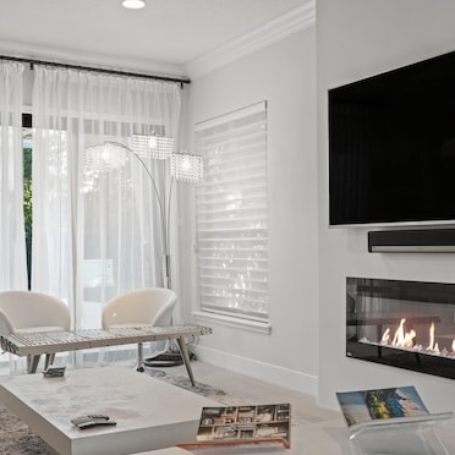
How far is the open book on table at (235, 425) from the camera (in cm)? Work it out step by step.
Endpoints: (176, 446), (290, 445)
Actual size ≈ 30.1 cm
Apparent size = √((290 - 176)² + (446 - 445)²) = 114 px
Focal length ≈ 670 px
Depth = focal length × actual size / apparent size = 670 × 30.1 / 114 = 176.9 cm
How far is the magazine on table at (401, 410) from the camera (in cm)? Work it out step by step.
Endpoints: (345, 421), (452, 413)
Actual size ≈ 31.1 cm
Apparent size = √((452 - 345)² + (421 - 413)²) = 107 px
Depth = focal length × actual size / apparent size = 670 × 31.1 / 107 = 194.7 cm
